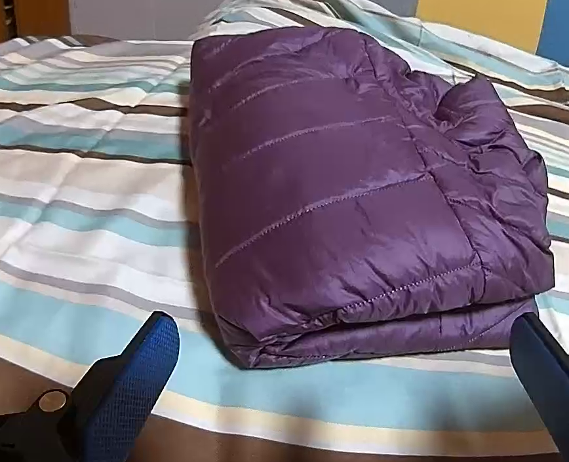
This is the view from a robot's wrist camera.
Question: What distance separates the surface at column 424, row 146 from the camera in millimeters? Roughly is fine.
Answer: The surface at column 424, row 146 sits 254 millimetres from the camera.

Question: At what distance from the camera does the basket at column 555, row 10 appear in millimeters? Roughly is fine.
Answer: I don't see the basket anywhere in the frame.

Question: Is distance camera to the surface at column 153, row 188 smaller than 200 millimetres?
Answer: No

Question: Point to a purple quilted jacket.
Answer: column 345, row 187

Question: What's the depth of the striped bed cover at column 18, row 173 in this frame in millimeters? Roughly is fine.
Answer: In camera coordinates, the striped bed cover at column 18, row 173 has a depth of 338 millimetres.

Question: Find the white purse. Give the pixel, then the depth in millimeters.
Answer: This photo doesn't show any white purse.

